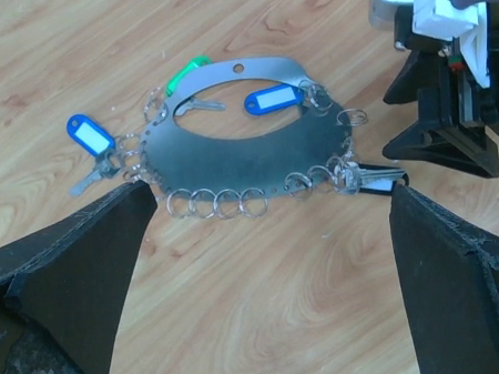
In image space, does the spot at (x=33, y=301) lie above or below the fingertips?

below

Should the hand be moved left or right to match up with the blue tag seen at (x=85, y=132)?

left

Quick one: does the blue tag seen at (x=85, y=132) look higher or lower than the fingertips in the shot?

higher

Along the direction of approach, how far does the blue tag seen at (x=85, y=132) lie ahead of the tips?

17.6 cm

